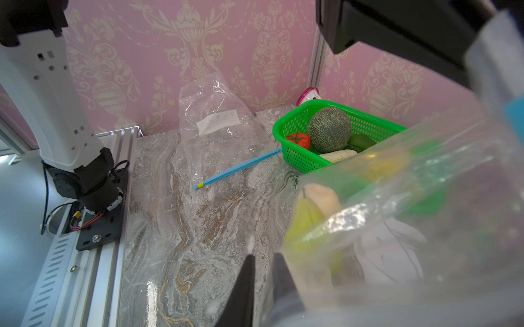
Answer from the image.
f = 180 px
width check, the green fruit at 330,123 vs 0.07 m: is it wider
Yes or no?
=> yes
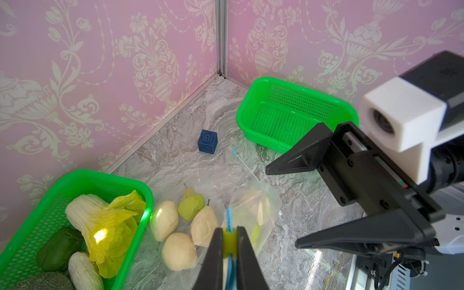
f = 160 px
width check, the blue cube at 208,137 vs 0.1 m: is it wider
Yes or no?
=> no
